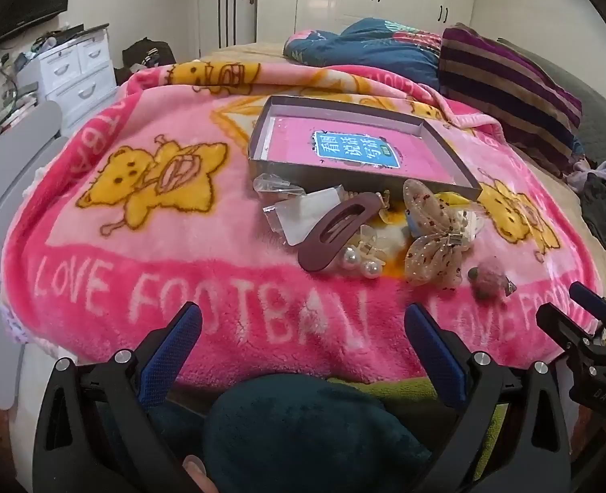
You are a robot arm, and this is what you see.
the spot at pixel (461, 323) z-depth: 200 millimetres.
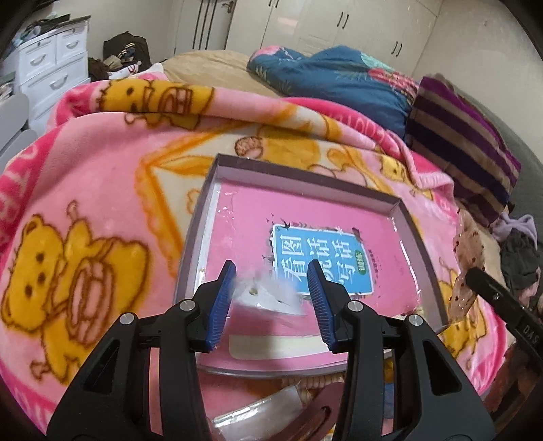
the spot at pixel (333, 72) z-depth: 491 millimetres.
